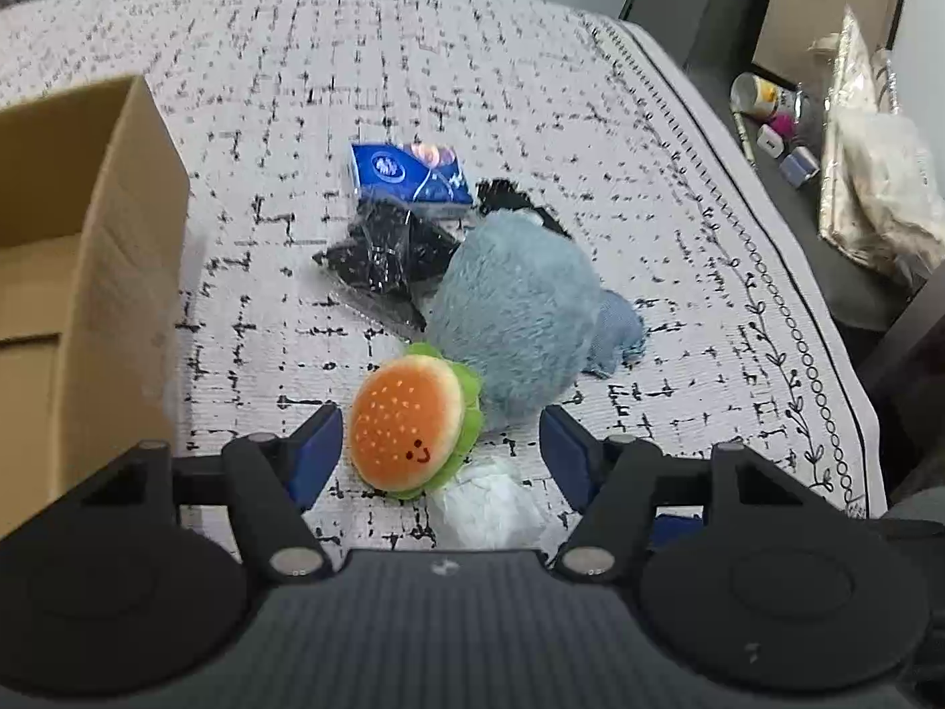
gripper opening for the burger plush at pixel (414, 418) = 5.0 centimetres.
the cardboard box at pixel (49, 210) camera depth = 20.8 centimetres.
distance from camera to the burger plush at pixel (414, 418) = 18.3 centimetres.
